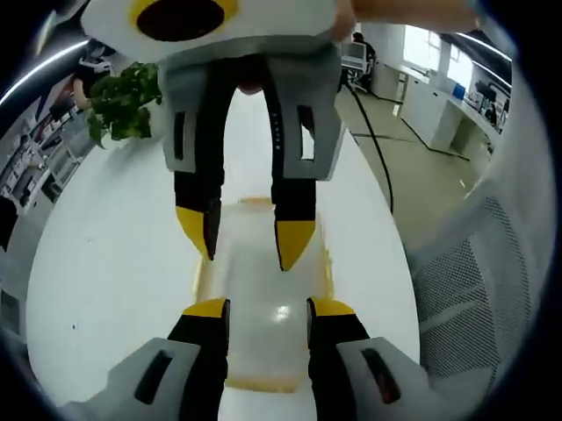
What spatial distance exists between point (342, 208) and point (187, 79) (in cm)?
25.4

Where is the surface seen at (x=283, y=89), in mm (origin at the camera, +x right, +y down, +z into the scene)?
(3, -54, 69)

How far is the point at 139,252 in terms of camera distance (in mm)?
240

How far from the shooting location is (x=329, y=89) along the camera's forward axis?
6.6cm

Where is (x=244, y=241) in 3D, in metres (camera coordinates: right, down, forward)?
(-0.044, 0.040, 0.245)

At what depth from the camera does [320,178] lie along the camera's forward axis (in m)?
0.088

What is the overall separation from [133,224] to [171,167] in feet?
0.915

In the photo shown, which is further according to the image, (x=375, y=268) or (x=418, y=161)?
(x=418, y=161)

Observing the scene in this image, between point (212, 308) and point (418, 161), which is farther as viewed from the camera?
point (418, 161)

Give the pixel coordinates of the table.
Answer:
(105, 263)

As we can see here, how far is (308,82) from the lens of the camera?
0.065 metres

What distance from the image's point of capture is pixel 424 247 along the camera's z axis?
199mm

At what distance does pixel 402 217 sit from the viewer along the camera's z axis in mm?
1162

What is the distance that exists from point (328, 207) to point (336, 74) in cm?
22.2

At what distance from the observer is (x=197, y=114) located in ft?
0.262

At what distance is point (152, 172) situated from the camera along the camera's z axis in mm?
362

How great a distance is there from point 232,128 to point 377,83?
3.295 m

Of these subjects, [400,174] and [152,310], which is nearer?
[152,310]
